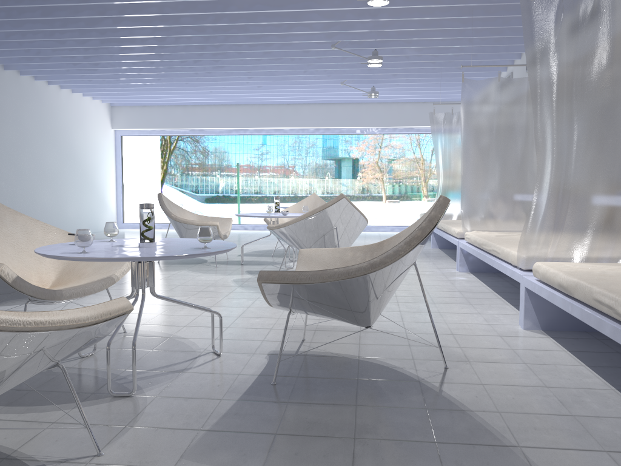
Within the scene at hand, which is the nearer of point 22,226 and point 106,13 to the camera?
point 22,226

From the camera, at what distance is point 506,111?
5.14 meters

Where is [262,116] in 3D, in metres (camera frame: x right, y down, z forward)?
(-0.92, -2.26, 10.39)

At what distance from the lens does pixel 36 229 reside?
2990 mm

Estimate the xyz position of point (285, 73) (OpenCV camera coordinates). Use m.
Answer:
(-0.36, -2.31, 7.82)

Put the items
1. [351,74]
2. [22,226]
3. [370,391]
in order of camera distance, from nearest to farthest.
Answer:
[370,391]
[22,226]
[351,74]

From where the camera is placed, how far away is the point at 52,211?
8.74 m

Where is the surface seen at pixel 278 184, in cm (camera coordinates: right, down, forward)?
(-74, -111, 1225)

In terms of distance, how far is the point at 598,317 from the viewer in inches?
80.9

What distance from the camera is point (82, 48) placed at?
21.9 ft

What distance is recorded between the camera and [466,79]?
5142mm

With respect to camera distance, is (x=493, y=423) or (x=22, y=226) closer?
(x=493, y=423)

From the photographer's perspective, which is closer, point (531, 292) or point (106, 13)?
point (531, 292)

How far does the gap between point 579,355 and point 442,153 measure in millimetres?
5079

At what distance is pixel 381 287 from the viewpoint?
2.08 metres

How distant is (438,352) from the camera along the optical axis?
102 inches

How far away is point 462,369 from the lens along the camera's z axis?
234 centimetres

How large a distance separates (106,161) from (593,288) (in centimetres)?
995

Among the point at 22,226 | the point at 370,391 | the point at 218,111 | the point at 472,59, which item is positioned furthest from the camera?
the point at 218,111

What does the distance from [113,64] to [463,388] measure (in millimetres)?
6853

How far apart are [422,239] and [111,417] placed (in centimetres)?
130

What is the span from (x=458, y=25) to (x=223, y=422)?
498cm

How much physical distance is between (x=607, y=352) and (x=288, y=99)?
26.7ft
